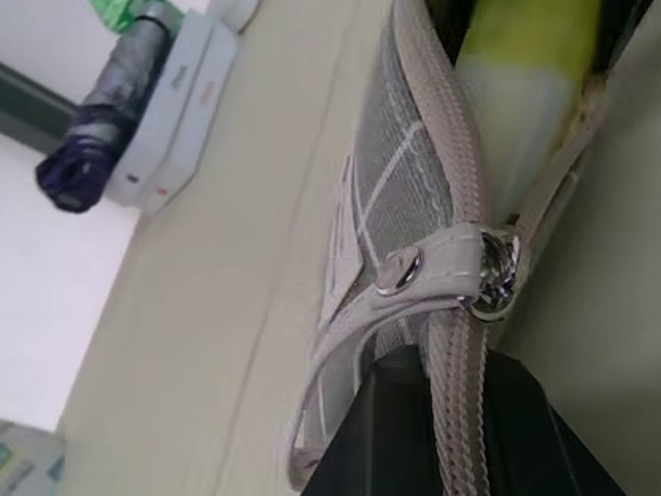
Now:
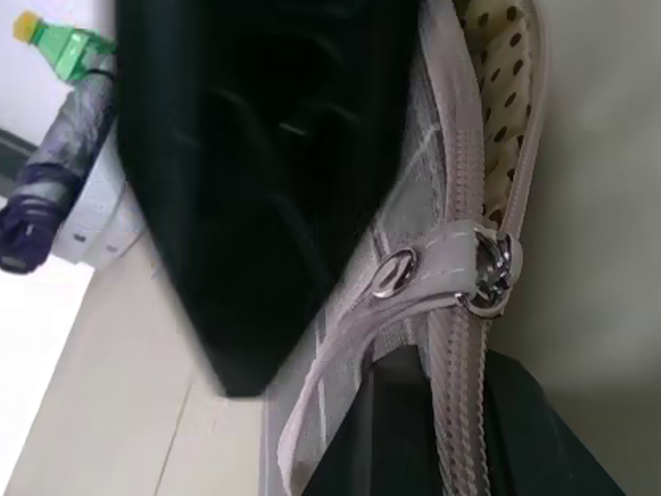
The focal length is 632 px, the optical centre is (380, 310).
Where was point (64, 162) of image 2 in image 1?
[117, 105]
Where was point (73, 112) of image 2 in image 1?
[125, 56]
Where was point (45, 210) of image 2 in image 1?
[100, 150]
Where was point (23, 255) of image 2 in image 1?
[79, 193]
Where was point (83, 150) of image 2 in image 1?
[135, 93]
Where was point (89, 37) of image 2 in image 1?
out of view
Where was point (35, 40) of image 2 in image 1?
out of view
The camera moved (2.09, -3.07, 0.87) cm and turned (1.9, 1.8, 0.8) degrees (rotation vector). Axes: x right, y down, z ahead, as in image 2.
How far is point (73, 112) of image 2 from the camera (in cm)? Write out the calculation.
Match in image 1: (125, 56)
Lens distortion: small
Corrected for the turn = (125, 56) rotated by (-1.9, -1.8, -0.8) degrees = (102, 81)
Disparity in y = 81 − 112 = -31 px
Pixels from centre = 81 − 310 = -229 px
Depth = (focal length × move down − pixels from centre × move ahead) ÷ disparity = (632 × (-3.07) − (-229) × 0.87) ÷ (-31) = (-1940.24 − (-199.23)) ÷ (-31) = -1741.01 ÷ (-31) = 56.2 cm
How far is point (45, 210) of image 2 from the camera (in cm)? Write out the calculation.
Match in image 1: (100, 150)
Lens distortion: small
Corrected for the turn = (100, 150) rotated by (-1.9, -1.8, -0.8) degrees = (76, 174)
Disparity in y = 174 − 210 = -36 px
Pixels from centre = 174 − 310 = -136 px
Depth = (focal length × move down − pixels from centre × move ahead) ÷ disparity = (632 × (-3.07) − (-136) × 0.87) ÷ (-36) = (-1940.24 − (-118.32)) ÷ (-36) = -1821.92 ÷ (-36) = 50.6 cm
